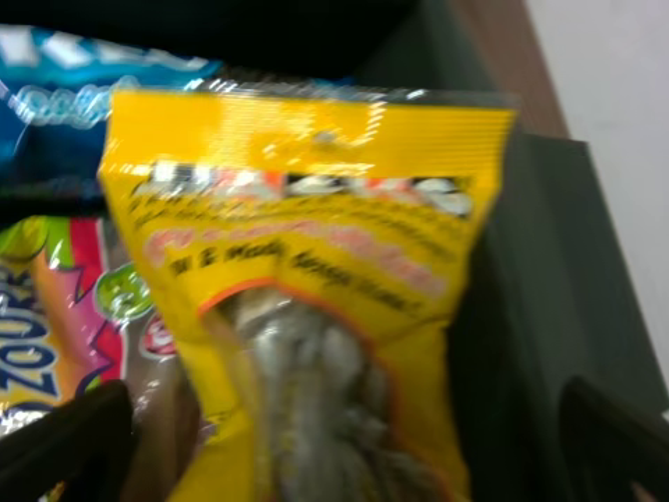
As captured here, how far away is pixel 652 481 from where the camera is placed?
67mm

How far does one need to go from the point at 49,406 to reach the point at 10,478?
61 mm

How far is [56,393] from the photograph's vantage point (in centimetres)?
11.7

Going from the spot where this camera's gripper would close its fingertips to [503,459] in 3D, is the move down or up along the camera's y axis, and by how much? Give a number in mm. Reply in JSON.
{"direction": "down", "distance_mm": 26}

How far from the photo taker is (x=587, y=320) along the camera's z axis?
0.28 meters

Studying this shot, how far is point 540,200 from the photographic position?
294 millimetres

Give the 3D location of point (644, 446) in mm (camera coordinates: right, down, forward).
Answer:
(47, 30, 68)

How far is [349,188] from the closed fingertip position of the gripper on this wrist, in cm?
5.1

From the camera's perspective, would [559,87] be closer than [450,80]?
No

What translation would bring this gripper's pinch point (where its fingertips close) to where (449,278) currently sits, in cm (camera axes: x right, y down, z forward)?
(2.8, -2.8, 1.6)

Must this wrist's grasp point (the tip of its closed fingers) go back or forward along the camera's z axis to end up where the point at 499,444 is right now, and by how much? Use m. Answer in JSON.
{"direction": "forward", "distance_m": 0.036}

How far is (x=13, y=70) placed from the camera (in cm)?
11.2

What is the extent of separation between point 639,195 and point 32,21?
0.37 meters

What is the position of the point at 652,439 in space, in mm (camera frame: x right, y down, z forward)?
(48, 28, 67)

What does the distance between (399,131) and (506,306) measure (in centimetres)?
6.2

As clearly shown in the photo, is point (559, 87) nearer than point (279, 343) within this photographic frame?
No

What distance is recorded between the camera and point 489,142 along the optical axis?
4.48 inches

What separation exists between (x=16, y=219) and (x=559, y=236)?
290 mm

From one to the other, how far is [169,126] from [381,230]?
55mm

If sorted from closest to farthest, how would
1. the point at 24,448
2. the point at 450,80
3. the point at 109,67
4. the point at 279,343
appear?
the point at 24,448
the point at 279,343
the point at 109,67
the point at 450,80

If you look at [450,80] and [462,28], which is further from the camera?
[462,28]

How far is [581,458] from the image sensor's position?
86mm

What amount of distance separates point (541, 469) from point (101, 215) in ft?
0.48

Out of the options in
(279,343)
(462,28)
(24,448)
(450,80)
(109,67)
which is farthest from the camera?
(462,28)

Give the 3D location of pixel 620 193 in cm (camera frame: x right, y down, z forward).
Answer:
(21.5, -4.3, 33.4)

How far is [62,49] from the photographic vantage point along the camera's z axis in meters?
0.12

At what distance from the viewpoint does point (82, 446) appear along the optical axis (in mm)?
78
